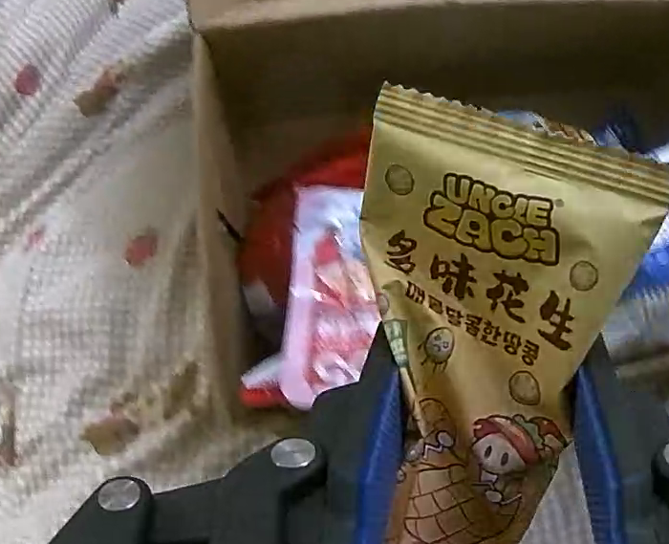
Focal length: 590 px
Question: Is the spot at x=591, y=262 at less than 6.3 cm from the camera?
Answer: No.

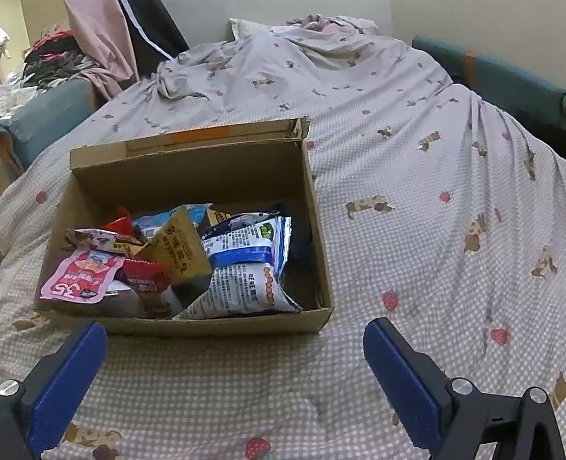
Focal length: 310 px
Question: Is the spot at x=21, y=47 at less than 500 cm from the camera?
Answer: Yes.

